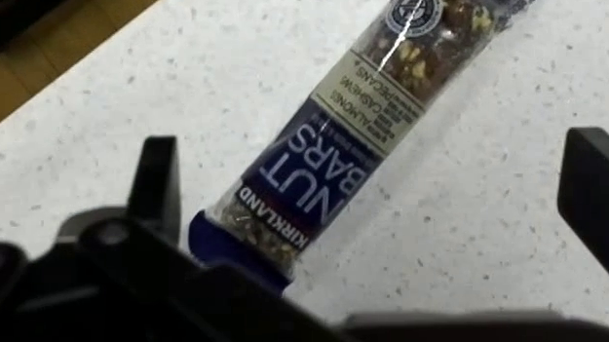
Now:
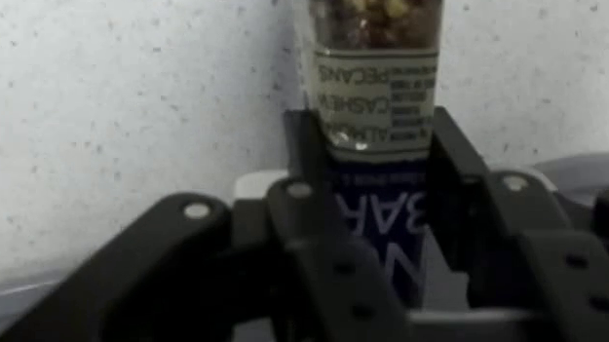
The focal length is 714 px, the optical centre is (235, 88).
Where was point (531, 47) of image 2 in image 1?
out of view
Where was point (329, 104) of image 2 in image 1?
moved
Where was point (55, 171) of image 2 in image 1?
hidden
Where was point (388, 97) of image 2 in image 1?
moved
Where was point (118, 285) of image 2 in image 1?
on the gripper
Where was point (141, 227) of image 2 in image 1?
on the gripper
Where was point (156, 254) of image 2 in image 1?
on the gripper
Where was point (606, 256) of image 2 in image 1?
on the gripper
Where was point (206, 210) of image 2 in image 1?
on the gripper
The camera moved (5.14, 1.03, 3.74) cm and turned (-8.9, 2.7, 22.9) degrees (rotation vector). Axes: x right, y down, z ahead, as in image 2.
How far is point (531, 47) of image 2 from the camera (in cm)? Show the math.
Same point in image 1: out of view, so can't triangulate
Depth: about 25.2 cm
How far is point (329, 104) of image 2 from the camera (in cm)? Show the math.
Same point in image 1: it moved, so can't triangulate
Depth: about 16.3 cm
